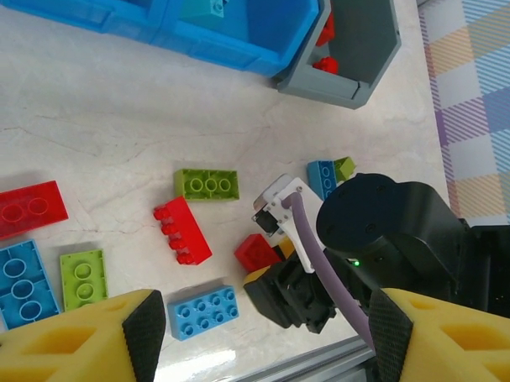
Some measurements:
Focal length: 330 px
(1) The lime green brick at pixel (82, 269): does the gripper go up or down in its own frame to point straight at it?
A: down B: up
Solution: A
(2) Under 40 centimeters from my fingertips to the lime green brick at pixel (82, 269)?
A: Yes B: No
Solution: A
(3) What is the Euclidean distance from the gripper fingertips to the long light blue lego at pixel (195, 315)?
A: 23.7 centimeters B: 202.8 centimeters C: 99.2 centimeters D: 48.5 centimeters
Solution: A
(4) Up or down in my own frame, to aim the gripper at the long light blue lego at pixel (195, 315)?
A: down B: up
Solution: A
